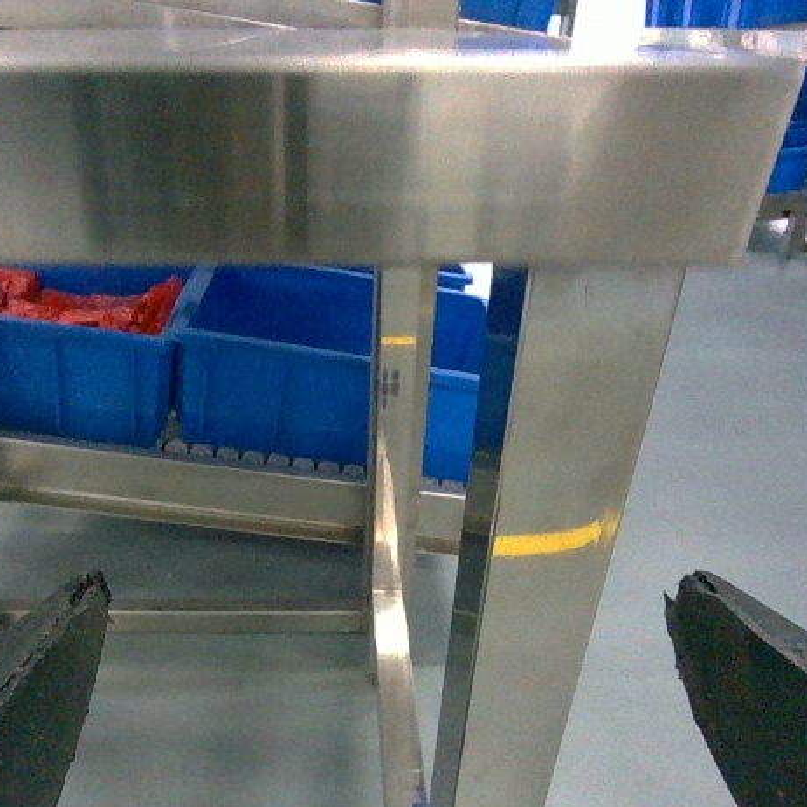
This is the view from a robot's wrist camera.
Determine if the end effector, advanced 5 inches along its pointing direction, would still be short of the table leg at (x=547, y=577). no
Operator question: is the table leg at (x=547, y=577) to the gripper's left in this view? no
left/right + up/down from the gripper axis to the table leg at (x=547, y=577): 2.2 inches right, then 2.7 inches down
